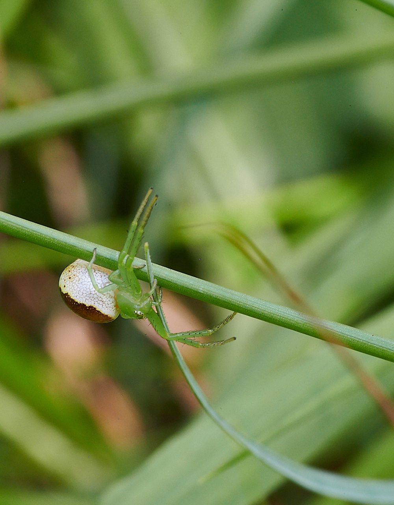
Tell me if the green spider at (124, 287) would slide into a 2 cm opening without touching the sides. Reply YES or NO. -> YES.
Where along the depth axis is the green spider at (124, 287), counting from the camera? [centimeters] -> 4.9 cm.
